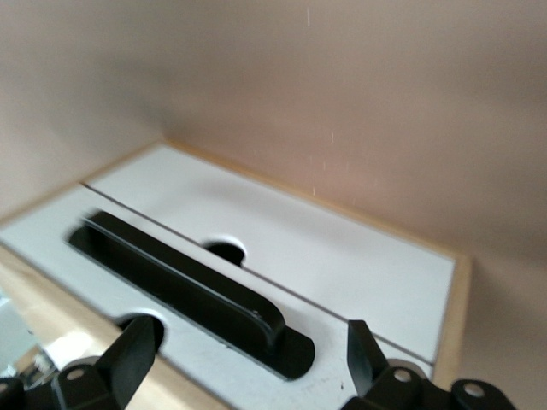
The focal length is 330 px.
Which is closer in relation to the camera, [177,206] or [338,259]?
[338,259]

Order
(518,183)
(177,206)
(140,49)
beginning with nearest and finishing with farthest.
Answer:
(518,183) < (177,206) < (140,49)

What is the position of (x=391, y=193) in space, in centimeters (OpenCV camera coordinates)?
(9.8, -1.1, 28.0)

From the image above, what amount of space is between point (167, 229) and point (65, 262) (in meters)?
0.079

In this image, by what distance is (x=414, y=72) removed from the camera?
224mm

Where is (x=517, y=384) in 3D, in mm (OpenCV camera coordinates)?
(231, 171, 313)

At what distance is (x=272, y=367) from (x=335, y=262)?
10.1 cm

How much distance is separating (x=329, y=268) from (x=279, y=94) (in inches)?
6.02

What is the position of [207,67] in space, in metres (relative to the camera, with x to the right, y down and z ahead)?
(-0.064, -0.131, 0.310)

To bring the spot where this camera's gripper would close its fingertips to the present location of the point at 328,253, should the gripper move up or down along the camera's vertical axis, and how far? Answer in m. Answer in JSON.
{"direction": "up", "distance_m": 0.021}

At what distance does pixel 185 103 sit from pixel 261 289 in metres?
0.217

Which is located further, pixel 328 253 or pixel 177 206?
pixel 177 206

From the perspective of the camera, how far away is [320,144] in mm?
291

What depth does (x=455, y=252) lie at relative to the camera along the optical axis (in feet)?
0.905

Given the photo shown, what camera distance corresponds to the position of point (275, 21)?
0.837ft

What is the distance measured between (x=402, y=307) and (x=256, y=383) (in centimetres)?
11.5

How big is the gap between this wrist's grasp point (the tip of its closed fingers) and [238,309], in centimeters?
3.3

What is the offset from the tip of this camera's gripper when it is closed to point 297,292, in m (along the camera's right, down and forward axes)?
(0.026, 0.003, 0.077)

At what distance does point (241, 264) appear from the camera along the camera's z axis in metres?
0.260

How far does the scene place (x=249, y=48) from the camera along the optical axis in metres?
0.277

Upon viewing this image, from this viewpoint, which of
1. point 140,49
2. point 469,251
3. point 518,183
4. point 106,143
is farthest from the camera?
point 106,143

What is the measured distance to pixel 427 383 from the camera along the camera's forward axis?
107mm

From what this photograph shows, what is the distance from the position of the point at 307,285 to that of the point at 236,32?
0.707 feet

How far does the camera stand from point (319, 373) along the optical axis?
195mm

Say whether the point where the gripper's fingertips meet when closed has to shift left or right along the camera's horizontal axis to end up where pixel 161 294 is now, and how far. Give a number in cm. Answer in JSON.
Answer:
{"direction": "left", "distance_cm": 6.8}

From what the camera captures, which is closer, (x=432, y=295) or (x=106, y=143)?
(x=432, y=295)

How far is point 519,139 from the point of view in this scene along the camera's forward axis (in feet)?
0.701
